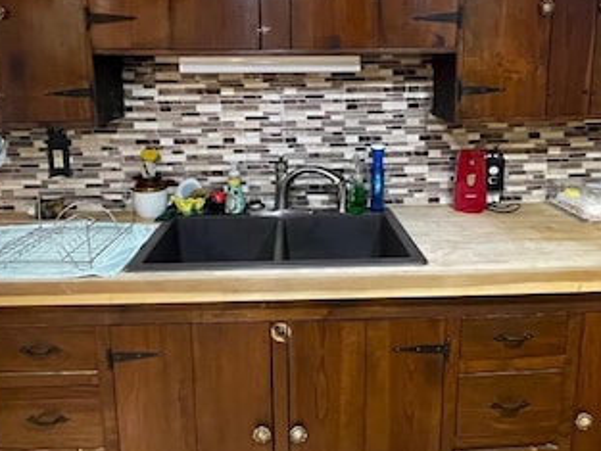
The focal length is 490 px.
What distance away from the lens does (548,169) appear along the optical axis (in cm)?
200

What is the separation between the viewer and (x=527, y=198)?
202 cm

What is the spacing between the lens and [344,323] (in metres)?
1.47

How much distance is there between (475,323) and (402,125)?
0.82m

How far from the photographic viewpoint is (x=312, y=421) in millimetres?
1573

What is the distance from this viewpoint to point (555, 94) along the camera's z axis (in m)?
1.63

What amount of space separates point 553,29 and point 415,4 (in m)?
0.48

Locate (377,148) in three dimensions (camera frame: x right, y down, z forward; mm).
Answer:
(308, -320, 1933)

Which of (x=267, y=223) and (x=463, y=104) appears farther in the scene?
(x=267, y=223)

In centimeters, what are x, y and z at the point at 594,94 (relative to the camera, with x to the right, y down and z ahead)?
(102, -46, 163)

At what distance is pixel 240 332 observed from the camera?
4.88 feet

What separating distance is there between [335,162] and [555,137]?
35.9 inches

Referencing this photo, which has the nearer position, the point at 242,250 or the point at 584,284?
the point at 584,284

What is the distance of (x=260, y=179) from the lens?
1.99 metres

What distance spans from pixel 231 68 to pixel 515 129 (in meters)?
1.17

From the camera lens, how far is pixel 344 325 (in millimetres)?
1477

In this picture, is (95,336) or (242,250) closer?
(95,336)

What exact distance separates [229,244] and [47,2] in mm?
1057

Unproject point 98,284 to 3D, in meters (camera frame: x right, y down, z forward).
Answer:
(-0.55, 0.15, 1.41)

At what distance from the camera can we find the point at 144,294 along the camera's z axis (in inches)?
55.8

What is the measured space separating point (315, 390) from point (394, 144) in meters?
0.96
